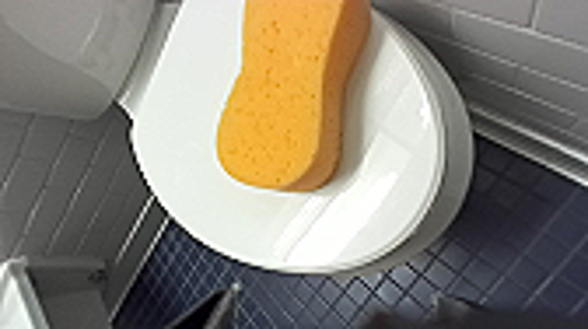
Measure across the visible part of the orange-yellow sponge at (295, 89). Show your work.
Physical span ≈ 10.7 cm
Endpoints: (240, 77), (339, 99)
Span in pixels = √((339 − 240)² + (99 − 77)²) = 101 px
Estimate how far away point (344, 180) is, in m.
0.305
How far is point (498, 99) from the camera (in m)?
0.473
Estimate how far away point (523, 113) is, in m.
0.471
